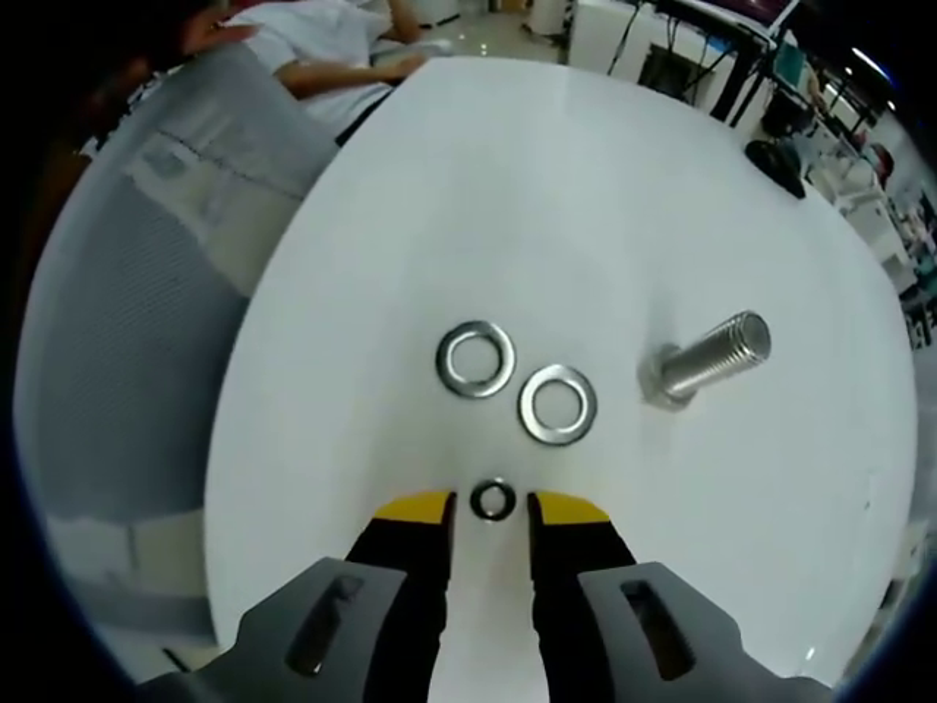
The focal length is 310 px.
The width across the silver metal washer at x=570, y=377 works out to 3.5 centimeters.
